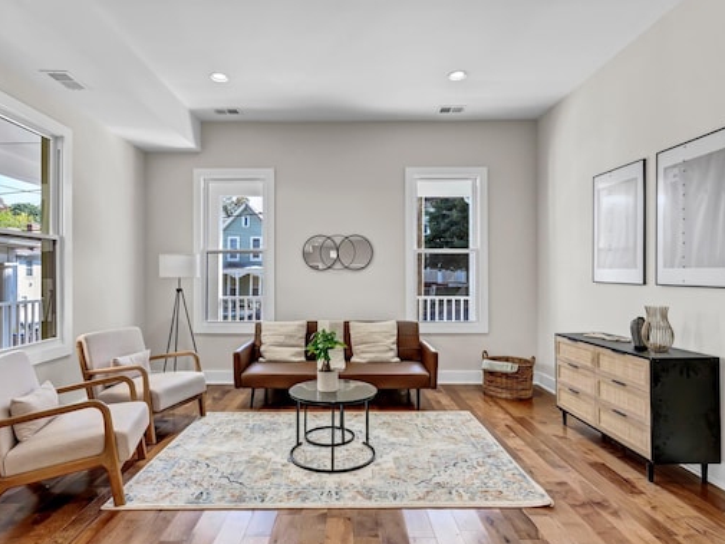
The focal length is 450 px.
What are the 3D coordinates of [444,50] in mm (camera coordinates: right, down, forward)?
(648, -1770, 3670)

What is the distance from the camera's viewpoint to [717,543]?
226 centimetres

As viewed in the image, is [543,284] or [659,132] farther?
[543,284]

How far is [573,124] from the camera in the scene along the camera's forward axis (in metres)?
4.59

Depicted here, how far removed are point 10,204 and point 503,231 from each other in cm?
479

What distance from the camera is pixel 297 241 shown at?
5327 millimetres

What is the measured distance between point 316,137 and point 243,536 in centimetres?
425

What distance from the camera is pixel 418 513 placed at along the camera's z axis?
247cm

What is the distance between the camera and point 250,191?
5.41 meters

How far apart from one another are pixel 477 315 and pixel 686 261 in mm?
2520

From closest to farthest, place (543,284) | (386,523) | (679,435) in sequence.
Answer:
(386,523) < (679,435) < (543,284)

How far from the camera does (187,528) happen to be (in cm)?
228

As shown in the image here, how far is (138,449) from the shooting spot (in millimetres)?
3103

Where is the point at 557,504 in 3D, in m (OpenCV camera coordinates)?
(1.08, 1.30, 2.60)

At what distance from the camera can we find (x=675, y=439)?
2827mm

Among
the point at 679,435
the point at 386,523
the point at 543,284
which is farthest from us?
the point at 543,284

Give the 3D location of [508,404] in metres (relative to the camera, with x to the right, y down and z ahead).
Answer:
(1.44, 1.31, 4.59)

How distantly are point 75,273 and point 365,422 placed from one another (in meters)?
2.88

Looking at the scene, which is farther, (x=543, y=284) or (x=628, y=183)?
(x=543, y=284)

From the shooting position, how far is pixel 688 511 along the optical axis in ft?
8.37

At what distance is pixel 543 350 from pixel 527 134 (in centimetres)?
252

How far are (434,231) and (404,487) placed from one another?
3.33 m

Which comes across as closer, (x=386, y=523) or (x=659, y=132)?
(x=386, y=523)
